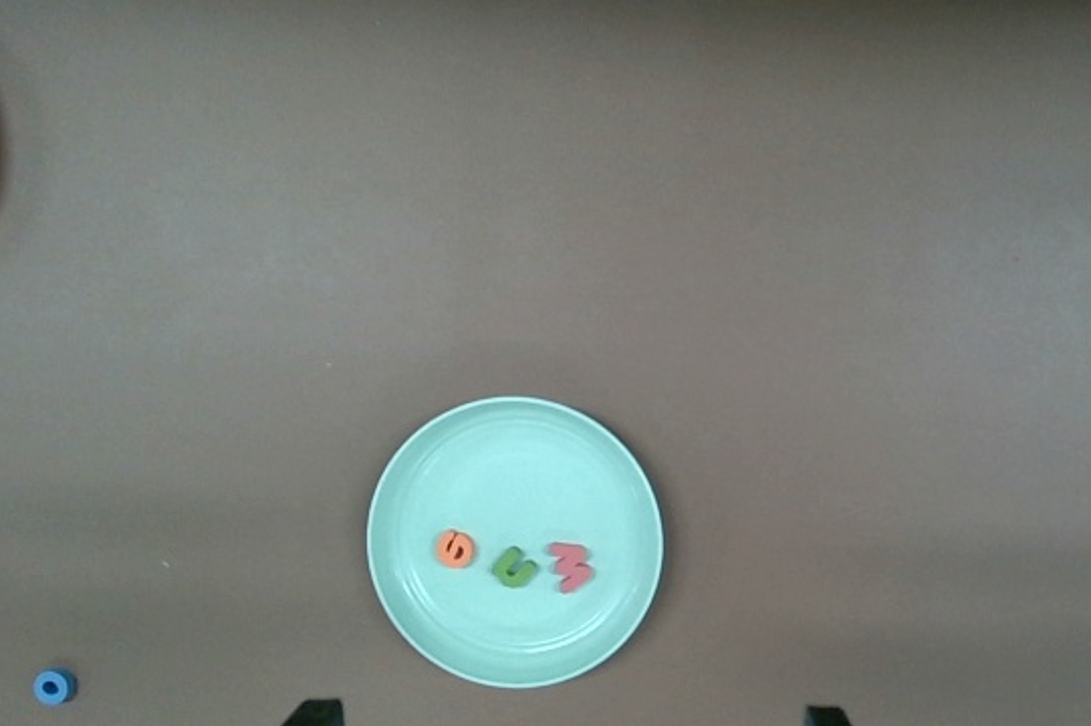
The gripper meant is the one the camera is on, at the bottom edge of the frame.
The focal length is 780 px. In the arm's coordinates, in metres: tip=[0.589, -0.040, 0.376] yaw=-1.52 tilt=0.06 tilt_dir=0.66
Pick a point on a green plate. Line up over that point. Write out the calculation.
Green plate: pixel (517, 458)
Going straight down, the gripper lands at: (630, 492)
Gap right in the image ≈ -0.078 m
Gap up in the image ≈ 0.023 m
Image right, in the arm's axes = (cos(yaw), sin(yaw)) = (cos(-1.52), sin(-1.52)) = (0.051, -0.999)
Image up, in the arm's axes = (-sin(yaw), cos(yaw)) = (0.999, 0.051)
Move = gap right × image right + gap up × image up = -0.078 × (0.051, -0.999) + 0.023 × (0.999, 0.051) = (0.019, 0.079) m
Target = tip + move = (0.589, -0.040) + (0.019, 0.079) = (0.608, 0.039) m
Length of the move = √(0.019² + 0.079²) = 0.081 m
Lined up to begin with (within 0.02 m)? 0.081 ≥ 0.02, so no
